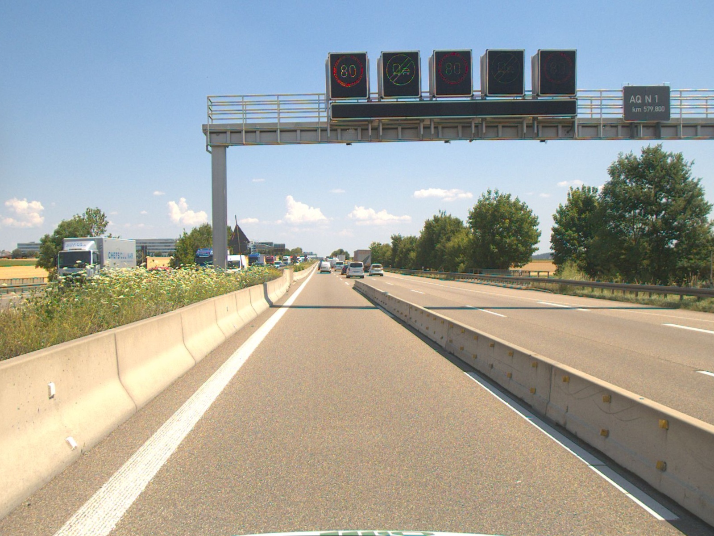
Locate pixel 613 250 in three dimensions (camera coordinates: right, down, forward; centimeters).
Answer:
(2076, -133, 5885)

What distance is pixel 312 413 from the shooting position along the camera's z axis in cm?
759

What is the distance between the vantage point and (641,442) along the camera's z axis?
5.52m

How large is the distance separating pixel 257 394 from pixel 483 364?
3.70 m

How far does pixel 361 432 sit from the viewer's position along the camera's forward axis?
6.66 metres

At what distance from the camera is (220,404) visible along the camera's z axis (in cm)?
796

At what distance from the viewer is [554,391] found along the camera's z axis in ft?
24.7

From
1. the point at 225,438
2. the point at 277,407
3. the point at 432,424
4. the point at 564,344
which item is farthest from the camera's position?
the point at 564,344

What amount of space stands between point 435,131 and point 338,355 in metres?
16.3

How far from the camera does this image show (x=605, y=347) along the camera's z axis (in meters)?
14.1

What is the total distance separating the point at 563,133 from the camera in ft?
89.0

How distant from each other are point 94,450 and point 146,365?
247cm

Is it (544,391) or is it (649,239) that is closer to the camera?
(544,391)

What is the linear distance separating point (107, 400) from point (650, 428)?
4.68 meters

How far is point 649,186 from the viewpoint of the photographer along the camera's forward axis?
58248 millimetres

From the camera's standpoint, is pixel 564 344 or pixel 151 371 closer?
pixel 151 371

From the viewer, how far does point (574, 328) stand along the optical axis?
18.3 meters

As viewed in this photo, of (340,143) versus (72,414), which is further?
(340,143)

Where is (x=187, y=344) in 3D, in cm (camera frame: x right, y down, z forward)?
(-260, 112, 1099)

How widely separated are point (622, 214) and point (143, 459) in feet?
191

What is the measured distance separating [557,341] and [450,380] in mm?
6079

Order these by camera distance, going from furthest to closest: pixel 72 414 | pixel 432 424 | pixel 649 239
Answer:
pixel 649 239
pixel 432 424
pixel 72 414

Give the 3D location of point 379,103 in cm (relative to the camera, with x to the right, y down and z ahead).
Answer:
(81, -566, 2605)
